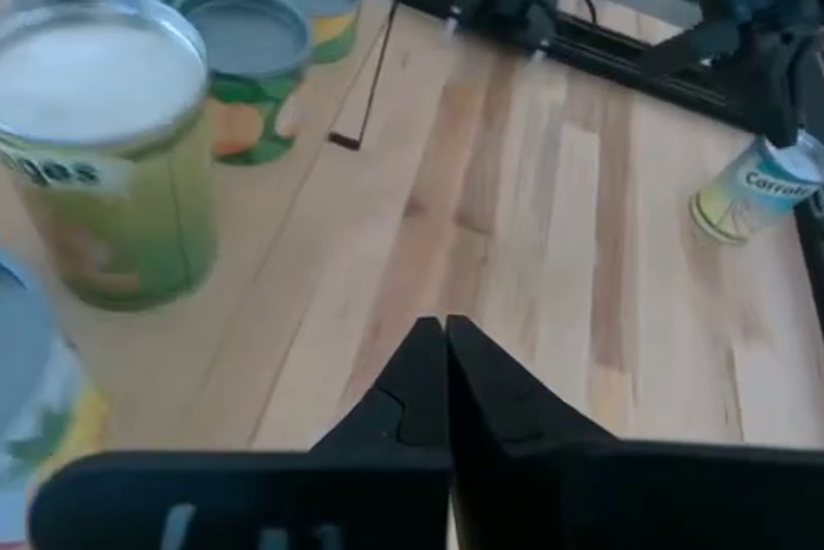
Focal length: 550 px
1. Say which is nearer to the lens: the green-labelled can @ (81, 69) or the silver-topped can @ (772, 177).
the green-labelled can
